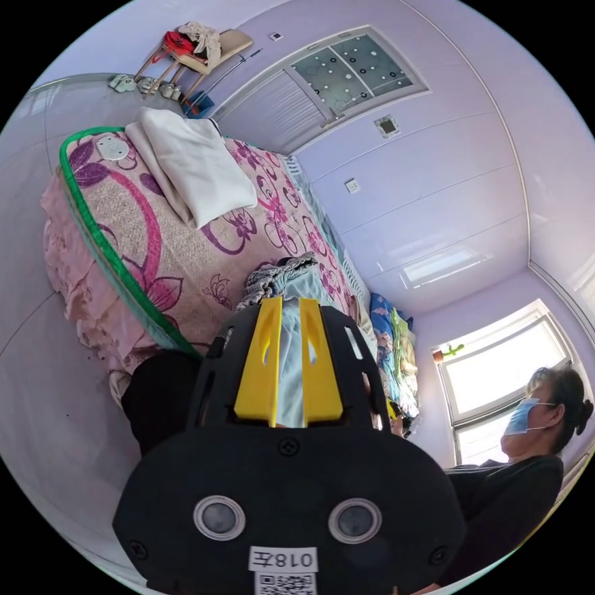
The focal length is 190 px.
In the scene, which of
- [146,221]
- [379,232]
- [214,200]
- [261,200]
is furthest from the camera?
[379,232]

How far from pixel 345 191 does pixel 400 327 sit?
158.1 cm

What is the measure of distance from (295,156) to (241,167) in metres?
1.354

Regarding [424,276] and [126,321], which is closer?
[126,321]

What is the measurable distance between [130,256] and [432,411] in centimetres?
236.7

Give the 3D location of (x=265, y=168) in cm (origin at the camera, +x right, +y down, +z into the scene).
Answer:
(-16.5, -68.0, 86.5)

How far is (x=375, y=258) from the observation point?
211.4cm

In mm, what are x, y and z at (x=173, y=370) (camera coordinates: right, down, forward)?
(-221, 130, 284)

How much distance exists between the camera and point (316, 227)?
4.360 feet

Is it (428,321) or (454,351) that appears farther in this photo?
(428,321)

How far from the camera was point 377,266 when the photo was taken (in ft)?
7.093

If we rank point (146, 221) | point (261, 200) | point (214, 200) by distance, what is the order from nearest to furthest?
point (146, 221)
point (214, 200)
point (261, 200)

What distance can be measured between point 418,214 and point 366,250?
0.728 m

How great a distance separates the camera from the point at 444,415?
133.1cm

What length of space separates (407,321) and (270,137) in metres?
2.739

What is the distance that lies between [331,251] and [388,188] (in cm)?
103.6

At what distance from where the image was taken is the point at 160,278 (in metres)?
0.285

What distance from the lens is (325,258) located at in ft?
3.987

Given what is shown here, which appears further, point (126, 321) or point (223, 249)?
point (223, 249)

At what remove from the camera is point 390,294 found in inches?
91.83

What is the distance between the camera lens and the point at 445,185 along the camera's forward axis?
4.741 feet

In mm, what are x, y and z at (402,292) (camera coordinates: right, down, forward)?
(1376, -63, 2283)

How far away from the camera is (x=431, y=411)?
4.721 ft
